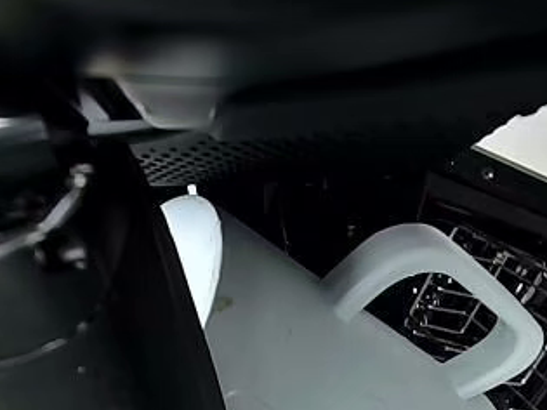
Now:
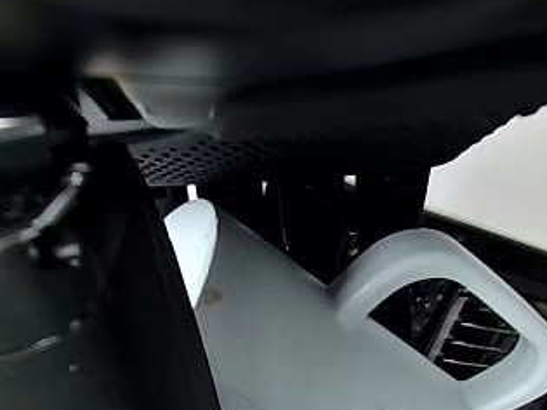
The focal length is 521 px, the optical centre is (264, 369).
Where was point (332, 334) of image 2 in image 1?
moved
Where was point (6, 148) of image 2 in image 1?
on the gripper
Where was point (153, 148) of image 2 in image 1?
on the gripper
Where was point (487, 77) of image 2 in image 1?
on the gripper
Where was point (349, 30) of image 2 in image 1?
on the gripper
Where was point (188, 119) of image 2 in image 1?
on the gripper
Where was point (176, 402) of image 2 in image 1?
on the gripper
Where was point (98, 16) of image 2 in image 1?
on the gripper
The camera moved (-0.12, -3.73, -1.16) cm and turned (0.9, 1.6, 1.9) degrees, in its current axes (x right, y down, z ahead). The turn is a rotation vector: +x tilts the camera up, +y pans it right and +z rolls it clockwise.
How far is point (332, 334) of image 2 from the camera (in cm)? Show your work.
Match in image 1: it moved, so can't triangulate
Depth ≈ 11.5 cm
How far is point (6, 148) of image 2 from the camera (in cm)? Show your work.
Match in image 1: it moves with the camera, so can't triangulate
Depth ≈ 5.2 cm
